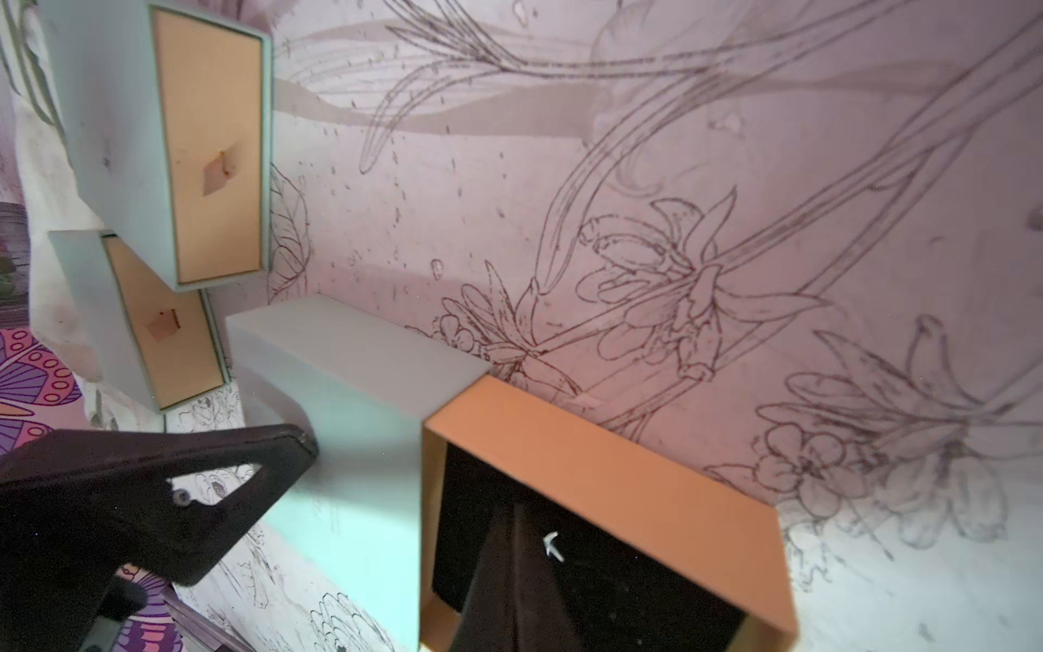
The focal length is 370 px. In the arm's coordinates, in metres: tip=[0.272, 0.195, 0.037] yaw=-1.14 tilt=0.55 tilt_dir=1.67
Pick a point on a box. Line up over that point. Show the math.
Box: pixel (161, 80)
Where the gripper would land: (559, 462)
Gap right in the image: about -0.120 m
Gap up in the image: about 0.108 m
Image right, in the arm's axes = (cos(yaw), sin(yaw)) = (cos(-1.14), sin(-1.14)) = (0.418, -0.909)
Image up, in the arm's axes = (-sin(yaw), cos(yaw)) = (0.909, 0.418)
Move = gap right * image right + gap up * image up = -0.120 * (0.418, -0.909) + 0.108 * (0.909, 0.418) = (0.048, 0.154) m
Target = tip + move = (0.272, 0.195) + (0.048, 0.154) = (0.320, 0.349) m
Distance to move = sqrt(0.048^2 + 0.154^2) = 0.161 m
Lined up before moving (within 0.02 m)? 0.161 >= 0.02, so no
